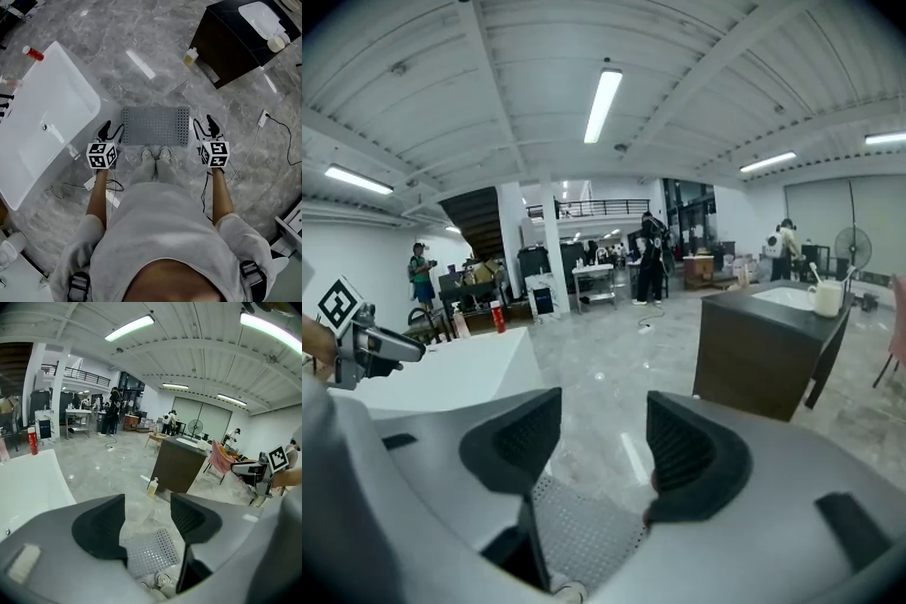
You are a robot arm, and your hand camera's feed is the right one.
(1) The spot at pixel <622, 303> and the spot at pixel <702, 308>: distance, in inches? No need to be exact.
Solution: 113
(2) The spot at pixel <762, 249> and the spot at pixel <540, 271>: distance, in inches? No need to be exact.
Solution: 210
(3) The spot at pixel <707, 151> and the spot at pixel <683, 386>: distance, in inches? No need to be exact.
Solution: 161
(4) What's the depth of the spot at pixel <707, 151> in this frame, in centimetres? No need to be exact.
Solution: 255
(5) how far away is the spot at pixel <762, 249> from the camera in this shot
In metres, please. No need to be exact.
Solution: 3.58
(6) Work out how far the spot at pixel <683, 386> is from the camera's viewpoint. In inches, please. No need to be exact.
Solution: 46
